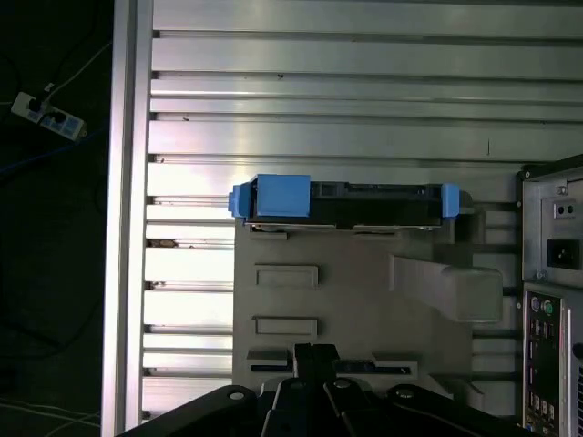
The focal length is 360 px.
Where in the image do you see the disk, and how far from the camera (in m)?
[364, 199], 0.182 m

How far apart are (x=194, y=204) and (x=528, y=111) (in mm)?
329

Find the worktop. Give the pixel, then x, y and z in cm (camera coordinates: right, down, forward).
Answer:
(364, 90), at (7.1, -12.5, 34.1)

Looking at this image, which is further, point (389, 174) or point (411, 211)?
point (389, 174)

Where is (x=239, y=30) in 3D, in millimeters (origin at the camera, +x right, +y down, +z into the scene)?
(-48, -184, 343)

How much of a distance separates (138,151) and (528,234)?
14.56 inches

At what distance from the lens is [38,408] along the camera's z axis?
113.4 cm

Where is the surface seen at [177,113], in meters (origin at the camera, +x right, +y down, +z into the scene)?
(-0.107, -0.104, 0.343)

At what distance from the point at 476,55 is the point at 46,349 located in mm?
1358

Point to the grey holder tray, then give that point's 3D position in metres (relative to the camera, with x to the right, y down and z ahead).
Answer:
[364,300], at (0.068, 0.071, 0.326)

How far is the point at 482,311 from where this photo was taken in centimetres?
19.1

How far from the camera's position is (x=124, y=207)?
33.9cm

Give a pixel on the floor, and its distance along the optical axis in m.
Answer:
(55, 272), 1.137 m

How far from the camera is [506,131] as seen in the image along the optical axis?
13.36 inches

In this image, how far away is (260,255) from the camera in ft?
1.07

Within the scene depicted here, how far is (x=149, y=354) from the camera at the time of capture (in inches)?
13.10

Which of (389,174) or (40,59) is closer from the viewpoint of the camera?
(389,174)

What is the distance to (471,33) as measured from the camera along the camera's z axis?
342mm

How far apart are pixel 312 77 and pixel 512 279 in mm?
267

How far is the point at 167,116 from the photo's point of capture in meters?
0.34
